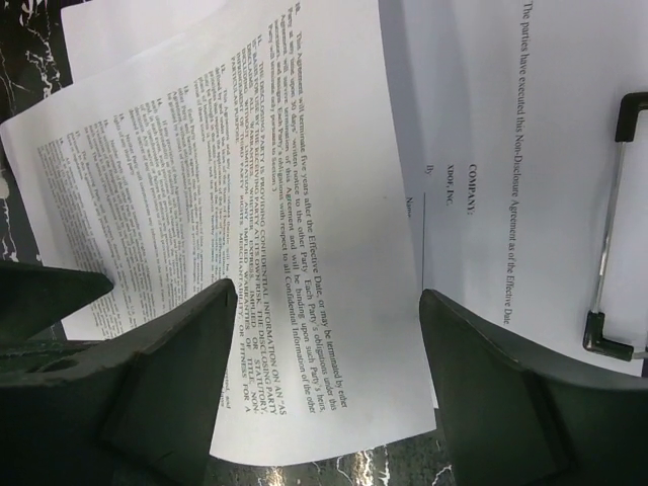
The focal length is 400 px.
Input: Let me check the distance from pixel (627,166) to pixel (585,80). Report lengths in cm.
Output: 3.5
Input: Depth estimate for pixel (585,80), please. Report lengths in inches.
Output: 5.6
